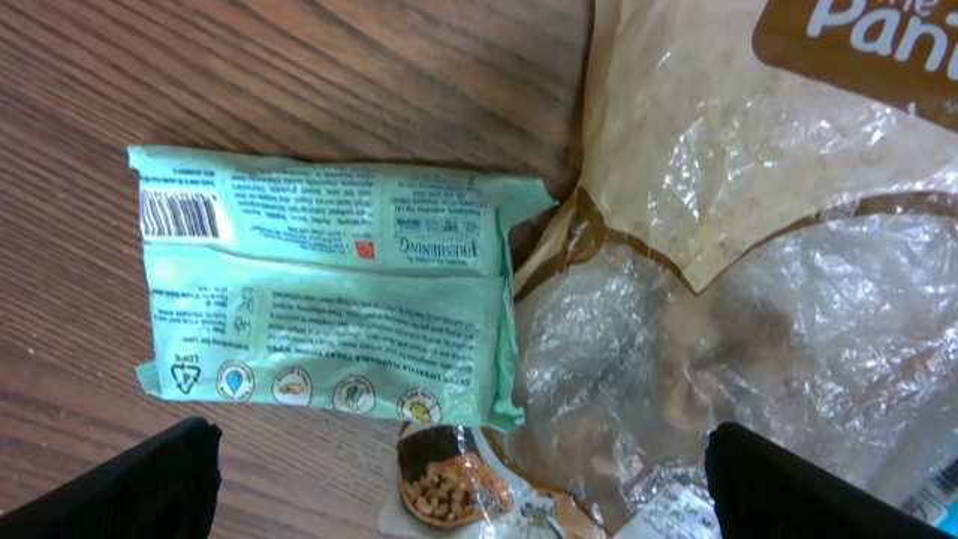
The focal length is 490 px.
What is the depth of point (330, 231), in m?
0.129
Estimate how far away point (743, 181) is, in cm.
10.5
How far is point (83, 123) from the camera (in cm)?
15.3
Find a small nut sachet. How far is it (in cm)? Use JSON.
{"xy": [446, 478], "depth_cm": 16.3}
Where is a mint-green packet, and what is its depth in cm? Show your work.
Pixel: (324, 285)
Edge pixels: (322, 407), (342, 165)
Size in the image = sqrt((342 - 322)^2 + (407 - 165)^2) = 243 px
Physical size: about 6.8 cm
Depth = focal length * physical size / size in the image = 490 * 6.8 / 243 = 13.7 cm
